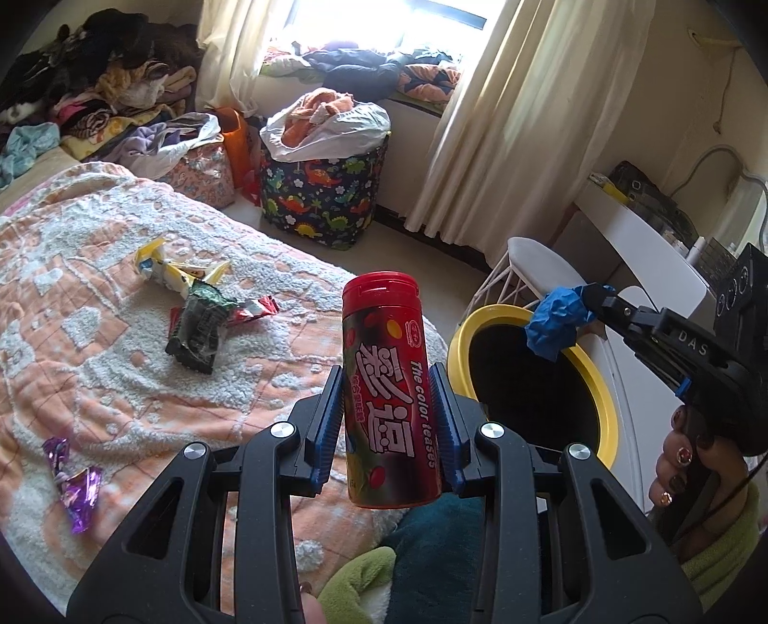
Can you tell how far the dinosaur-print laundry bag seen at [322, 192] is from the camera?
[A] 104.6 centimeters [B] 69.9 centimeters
A
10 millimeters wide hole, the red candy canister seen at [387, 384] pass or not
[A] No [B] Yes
A
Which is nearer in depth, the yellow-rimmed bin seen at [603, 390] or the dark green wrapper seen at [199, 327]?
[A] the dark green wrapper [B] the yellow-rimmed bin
A
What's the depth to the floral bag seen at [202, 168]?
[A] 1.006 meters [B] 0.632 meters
A
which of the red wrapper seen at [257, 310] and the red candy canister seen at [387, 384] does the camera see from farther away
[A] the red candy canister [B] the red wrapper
B
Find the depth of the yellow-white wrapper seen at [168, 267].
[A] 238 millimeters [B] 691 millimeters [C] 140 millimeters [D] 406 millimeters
A
